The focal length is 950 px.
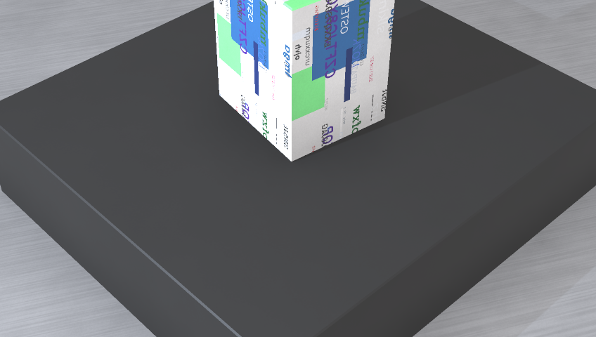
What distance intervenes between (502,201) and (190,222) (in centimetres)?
15.2

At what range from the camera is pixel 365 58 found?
46.4 cm

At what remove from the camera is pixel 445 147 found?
485mm

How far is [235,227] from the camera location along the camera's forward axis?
0.440m

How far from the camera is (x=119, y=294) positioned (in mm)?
478

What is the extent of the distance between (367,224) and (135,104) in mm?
150

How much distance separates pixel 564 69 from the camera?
0.640 m

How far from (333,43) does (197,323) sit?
0.143m

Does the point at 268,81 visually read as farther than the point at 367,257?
Yes

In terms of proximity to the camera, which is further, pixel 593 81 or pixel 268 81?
pixel 593 81

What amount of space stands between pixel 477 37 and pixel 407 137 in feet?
0.344

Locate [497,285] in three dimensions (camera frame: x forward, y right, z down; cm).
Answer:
(49.5, 10.4, 6.1)

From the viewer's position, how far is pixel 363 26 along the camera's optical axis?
450mm

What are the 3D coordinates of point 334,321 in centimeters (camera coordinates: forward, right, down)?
(39.9, 1.5, 6.4)

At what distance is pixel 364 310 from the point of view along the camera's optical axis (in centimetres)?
41.4

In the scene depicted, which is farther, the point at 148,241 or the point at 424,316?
the point at 424,316

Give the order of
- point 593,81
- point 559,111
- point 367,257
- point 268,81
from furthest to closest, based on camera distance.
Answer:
point 593,81 → point 559,111 → point 268,81 → point 367,257

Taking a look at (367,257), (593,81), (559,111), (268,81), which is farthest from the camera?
(593,81)

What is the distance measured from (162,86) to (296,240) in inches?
5.46

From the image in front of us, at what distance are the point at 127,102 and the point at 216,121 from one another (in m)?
0.051

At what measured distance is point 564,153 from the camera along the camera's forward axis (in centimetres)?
49.0

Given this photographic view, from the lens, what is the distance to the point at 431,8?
58.4 centimetres

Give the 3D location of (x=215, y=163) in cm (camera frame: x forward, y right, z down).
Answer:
(47.4, -4.1, -0.3)
